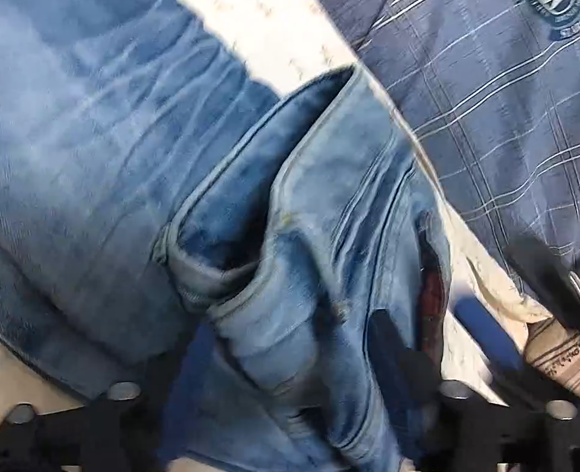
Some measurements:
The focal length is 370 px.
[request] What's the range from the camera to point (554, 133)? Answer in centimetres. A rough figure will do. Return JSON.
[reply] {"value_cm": 44}
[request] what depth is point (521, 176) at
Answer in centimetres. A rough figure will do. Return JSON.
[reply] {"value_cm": 48}
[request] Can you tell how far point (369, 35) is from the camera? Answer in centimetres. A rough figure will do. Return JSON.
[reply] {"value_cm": 39}
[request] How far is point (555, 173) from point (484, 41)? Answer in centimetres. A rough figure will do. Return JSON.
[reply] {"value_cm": 24}
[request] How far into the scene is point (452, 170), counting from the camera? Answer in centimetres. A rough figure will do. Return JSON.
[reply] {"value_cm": 49}
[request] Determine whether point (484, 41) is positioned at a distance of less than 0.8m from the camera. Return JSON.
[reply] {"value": true}
